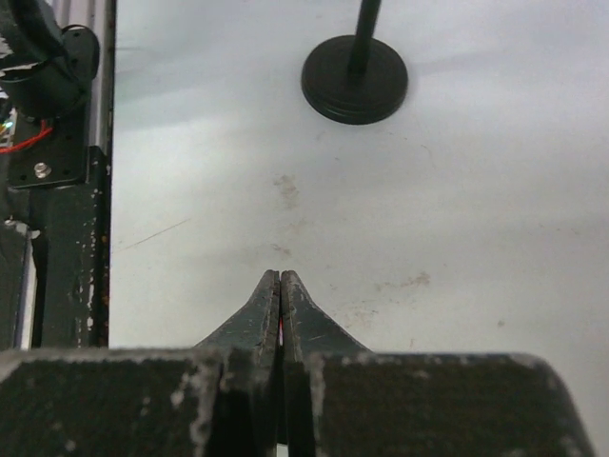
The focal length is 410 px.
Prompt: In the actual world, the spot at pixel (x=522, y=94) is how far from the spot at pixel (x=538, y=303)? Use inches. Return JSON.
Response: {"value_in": 9}

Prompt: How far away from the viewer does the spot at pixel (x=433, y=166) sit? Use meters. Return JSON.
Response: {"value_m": 0.41}

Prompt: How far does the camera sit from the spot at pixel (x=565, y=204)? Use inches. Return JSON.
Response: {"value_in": 16}

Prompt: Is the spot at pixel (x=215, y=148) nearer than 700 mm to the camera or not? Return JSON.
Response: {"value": true}

